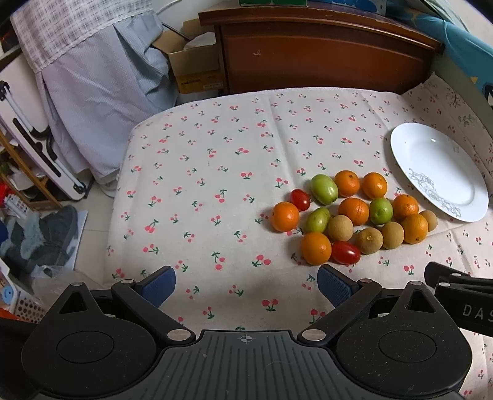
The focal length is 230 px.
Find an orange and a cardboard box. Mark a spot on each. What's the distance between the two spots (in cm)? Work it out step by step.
Orange: pixel (315, 245), depth ≈ 19.5 cm
Cardboard box: pixel (196, 68), depth ≈ 48.5 cm
Gap in the image plane ≈ 43.1 cm
Depth gap = 48.5 − 19.5 = 29.0 cm
Straight-line distance = √(gap in the image plane² + depth gap²) = √(43.1² + 29.0²) = 51.9 cm
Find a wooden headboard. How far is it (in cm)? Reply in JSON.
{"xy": [319, 43], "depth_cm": 32.2}
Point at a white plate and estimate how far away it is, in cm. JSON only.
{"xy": [437, 166], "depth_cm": 26.4}
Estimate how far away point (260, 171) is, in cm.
27.7
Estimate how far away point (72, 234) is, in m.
0.606
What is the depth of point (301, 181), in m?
0.263
